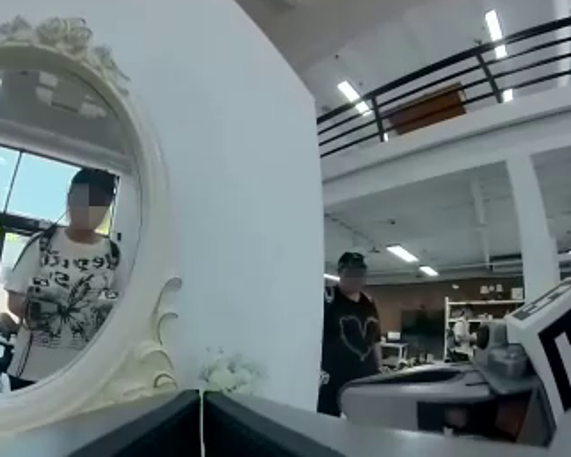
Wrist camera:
Tell me which of the point at 84,31 and the point at 34,333 is more distant from the lens.
point at 84,31

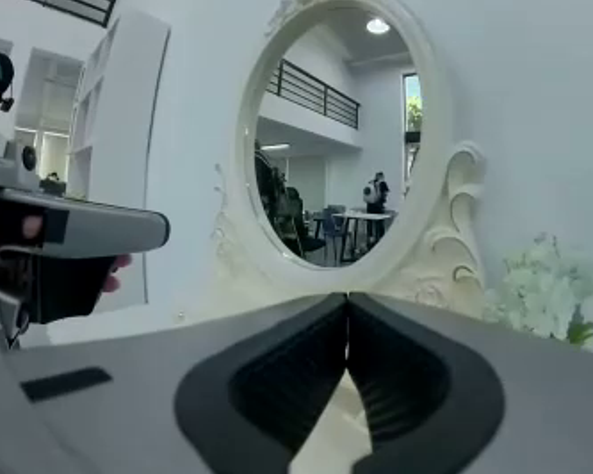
Tell me which of the point at 364,32 and the point at 282,57 is more distant from the lens.
point at 282,57

